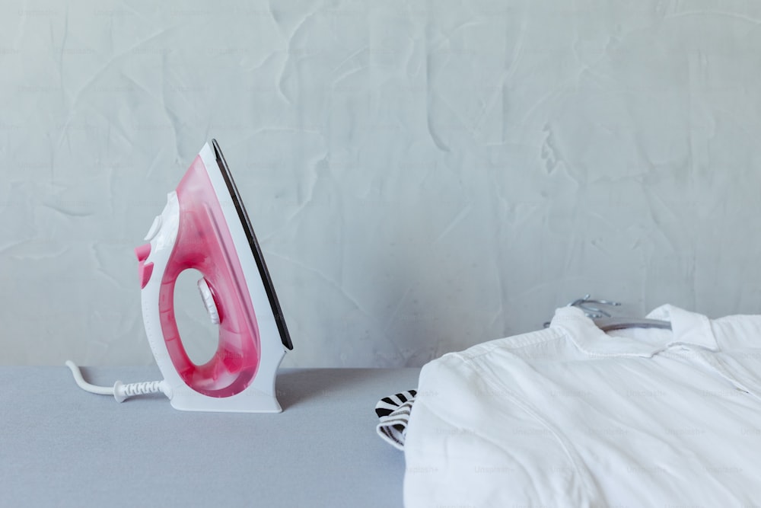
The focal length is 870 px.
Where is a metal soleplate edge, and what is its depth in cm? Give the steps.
Pixel: (253, 246)
Opposite edges: (214, 139), (291, 348)
Apparent span = √((291 - 214)² + (348 - 139)²) = 223 px
True span ≈ 22.2 cm
Depth = focal length · true span / apparent span = 870 · 22.2 / 223 = 86.6 cm
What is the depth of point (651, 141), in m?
1.09
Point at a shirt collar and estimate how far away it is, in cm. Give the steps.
Pixel: (636, 337)
Opposite edges: (551, 327), (712, 333)
Apparent span = √((712 - 551)² + (333 - 327)²) = 161 px
True span ≈ 17.3 cm
Depth = focal length · true span / apparent span = 870 · 17.3 / 161 = 93.5 cm
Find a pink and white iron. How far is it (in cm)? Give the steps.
Pixel: (224, 295)
Opposite edges: (204, 146), (218, 409)
Apparent span = √((218 - 204)² + (409 - 146)²) = 263 px
True span ≈ 27.1 cm
Depth = focal length · true span / apparent span = 870 · 27.1 / 263 = 89.6 cm
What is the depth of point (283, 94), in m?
1.07
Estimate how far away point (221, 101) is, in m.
1.07
